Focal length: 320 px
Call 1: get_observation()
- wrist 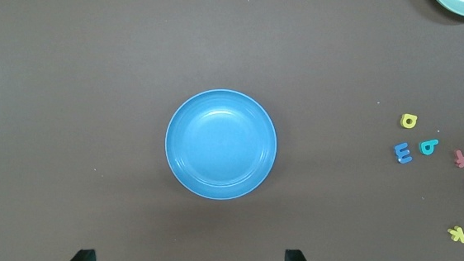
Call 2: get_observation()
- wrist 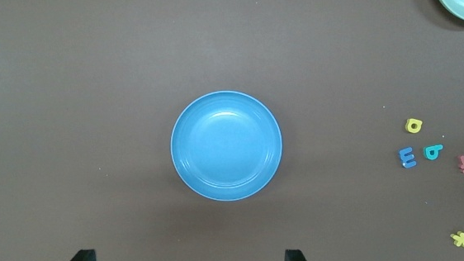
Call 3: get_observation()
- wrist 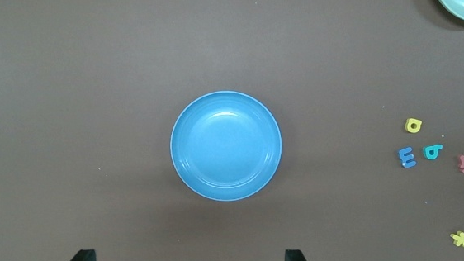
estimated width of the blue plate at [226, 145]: 198 mm
